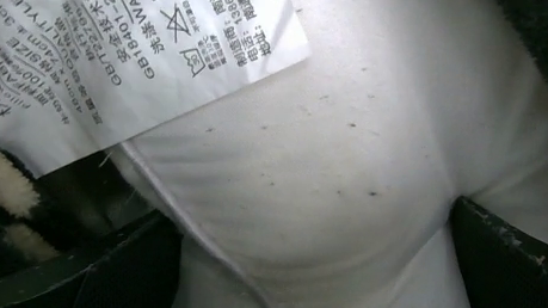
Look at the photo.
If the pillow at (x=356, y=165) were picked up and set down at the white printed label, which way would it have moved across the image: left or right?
Left
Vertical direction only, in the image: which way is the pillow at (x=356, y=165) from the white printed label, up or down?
Down
